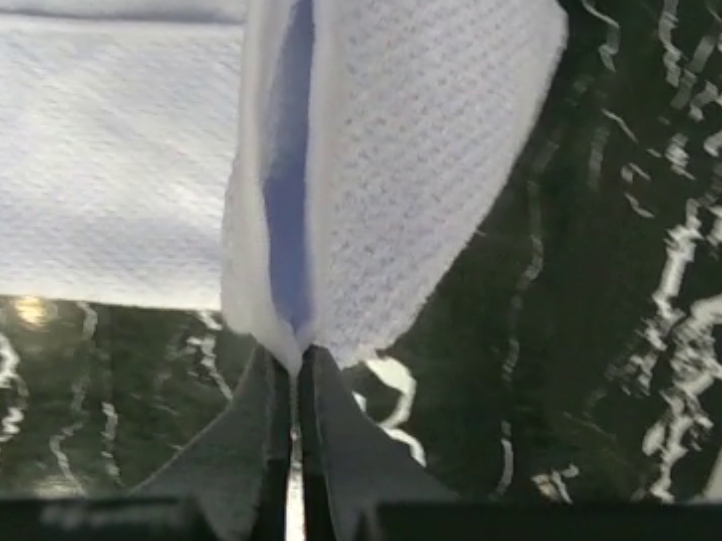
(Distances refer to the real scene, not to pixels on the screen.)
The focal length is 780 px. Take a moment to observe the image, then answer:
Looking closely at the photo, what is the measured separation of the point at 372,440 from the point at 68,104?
0.221m

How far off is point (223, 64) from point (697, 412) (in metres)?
0.258

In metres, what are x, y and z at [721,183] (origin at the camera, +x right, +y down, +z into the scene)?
(0.141, -0.034, 0.314)

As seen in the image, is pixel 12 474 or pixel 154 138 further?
pixel 12 474

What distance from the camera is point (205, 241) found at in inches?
11.84

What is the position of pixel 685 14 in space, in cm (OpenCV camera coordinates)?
(11.6, -9.2, 28.5)

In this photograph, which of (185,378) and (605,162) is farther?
(185,378)

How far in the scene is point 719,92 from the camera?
298 mm

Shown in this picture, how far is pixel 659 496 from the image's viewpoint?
14.98 inches

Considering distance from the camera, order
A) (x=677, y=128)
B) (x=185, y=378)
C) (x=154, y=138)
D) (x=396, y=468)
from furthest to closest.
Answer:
(x=185, y=378) > (x=677, y=128) > (x=154, y=138) > (x=396, y=468)

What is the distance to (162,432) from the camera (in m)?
0.340

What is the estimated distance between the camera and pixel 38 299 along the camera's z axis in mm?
307

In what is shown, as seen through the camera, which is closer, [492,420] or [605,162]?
[605,162]

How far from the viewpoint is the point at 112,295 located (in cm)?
30.7

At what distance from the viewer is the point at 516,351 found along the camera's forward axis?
339mm

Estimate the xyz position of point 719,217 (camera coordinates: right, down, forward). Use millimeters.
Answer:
(142, -21, 321)

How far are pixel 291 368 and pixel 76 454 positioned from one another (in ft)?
0.816

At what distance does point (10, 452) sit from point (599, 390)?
26.3 cm

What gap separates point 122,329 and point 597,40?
215mm

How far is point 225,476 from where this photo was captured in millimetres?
85

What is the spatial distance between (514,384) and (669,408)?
0.241 feet

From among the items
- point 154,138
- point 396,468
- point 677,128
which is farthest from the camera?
point 677,128

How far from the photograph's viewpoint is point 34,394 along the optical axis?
0.325 m
